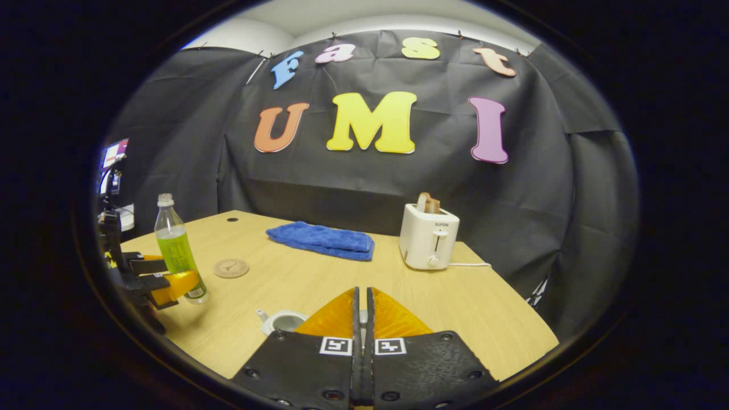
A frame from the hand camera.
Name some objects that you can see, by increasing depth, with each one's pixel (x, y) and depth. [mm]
1. round wooden coaster: [229, 268], 322 mm
2. white toaster: [427, 241], 441 mm
3. pink letter: [488, 148], 517 mm
4. blue towel: [348, 244], 546 mm
5. yellow letter: [392, 113], 622 mm
6. orange letter: [263, 142], 779 mm

